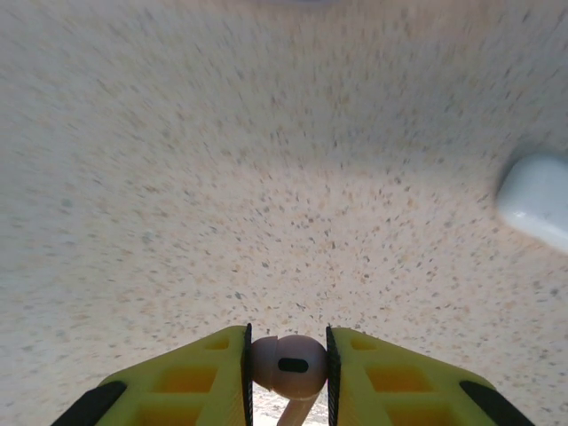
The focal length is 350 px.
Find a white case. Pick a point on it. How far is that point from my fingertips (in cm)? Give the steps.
Where the fingertips would meet: at (290, 345), depth ≈ 9.3 cm
White case: at (535, 202), depth ≈ 18.6 cm
Ahead = object depth - fingertip depth = 18.6 - 9.3 = 9.3 cm
Right of the fingertips ≈ 13.4 cm
Down from the fingertips ≈ -4.2 cm
Distance = sqrt(ahead^2 + right^2 + down^2) = sqrt(9.3^2 + 13.4^2 + (-4.2)^2) = 16.8 cm
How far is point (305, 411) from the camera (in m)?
0.096
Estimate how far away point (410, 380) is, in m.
0.069
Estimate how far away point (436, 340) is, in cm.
20.8
